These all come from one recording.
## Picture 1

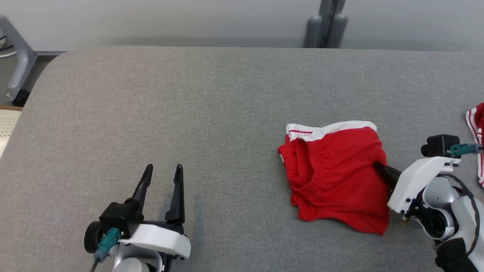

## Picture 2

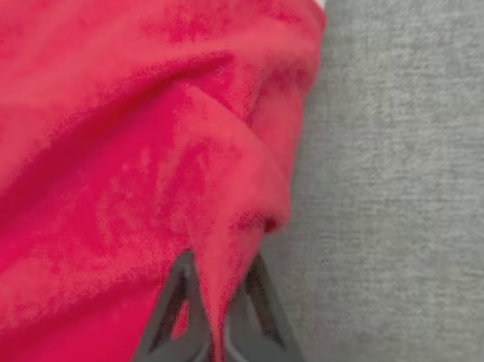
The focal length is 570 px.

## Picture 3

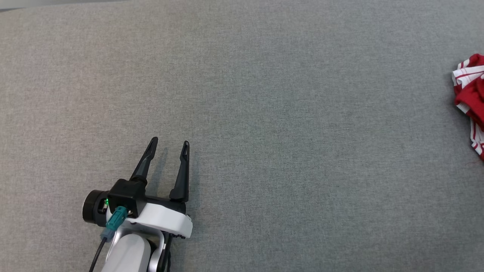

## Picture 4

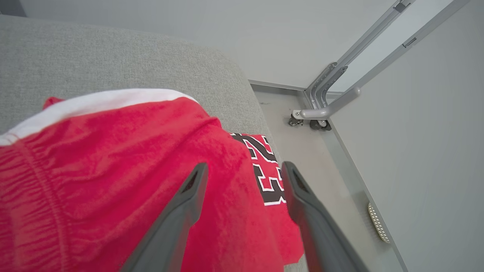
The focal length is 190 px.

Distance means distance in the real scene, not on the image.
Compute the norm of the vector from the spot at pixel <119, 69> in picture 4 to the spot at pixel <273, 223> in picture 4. Approximately 22.5 centimeters
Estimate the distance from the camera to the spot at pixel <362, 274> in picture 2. Approximately 11.4 centimeters
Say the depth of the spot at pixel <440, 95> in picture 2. Approximately 12.2 centimeters
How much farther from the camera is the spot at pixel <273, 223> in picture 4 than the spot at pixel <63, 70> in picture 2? 2.6 centimeters
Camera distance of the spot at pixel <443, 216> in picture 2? Approximately 11.3 centimeters
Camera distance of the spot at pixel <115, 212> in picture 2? Approximately 12.7 centimeters
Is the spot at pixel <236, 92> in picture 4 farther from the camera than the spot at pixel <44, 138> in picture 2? Yes
